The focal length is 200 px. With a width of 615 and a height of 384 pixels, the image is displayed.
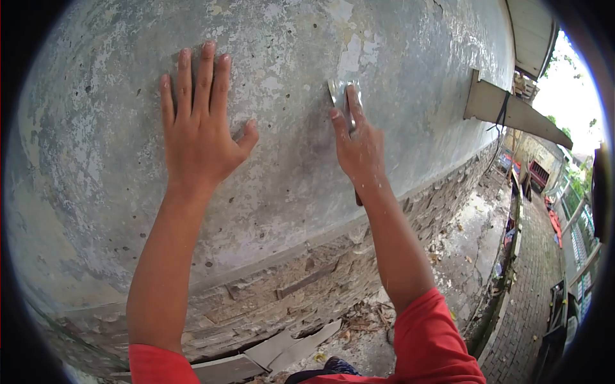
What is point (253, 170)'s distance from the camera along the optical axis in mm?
273

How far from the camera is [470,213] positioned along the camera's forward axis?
90.09 inches

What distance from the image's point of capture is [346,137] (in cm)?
26.0

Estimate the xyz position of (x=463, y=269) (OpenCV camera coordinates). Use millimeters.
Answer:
(1759, 862, 1572)

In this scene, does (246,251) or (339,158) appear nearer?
(339,158)

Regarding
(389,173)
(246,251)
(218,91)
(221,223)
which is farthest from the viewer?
(389,173)

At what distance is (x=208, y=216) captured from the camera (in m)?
0.268

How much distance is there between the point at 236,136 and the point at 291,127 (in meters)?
0.079

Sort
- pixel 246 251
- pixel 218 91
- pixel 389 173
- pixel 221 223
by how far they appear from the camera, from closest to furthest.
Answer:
pixel 218 91 → pixel 221 223 → pixel 246 251 → pixel 389 173

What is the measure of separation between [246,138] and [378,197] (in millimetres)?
186

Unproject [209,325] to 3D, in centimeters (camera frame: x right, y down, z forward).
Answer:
(-27.4, 36.9, 40.4)

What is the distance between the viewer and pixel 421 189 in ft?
2.146

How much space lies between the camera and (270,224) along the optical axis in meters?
0.353

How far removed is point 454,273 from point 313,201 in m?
2.121

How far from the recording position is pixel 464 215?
2.247 metres

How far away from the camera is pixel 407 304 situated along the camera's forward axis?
22.9 centimetres

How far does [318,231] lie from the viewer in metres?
0.451

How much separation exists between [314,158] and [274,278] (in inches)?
11.45

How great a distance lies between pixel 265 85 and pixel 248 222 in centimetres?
21.6

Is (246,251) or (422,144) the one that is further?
(422,144)

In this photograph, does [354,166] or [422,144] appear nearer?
[354,166]

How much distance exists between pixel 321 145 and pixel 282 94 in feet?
0.368

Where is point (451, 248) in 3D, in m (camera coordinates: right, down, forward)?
(1.704, 0.665, 1.809)
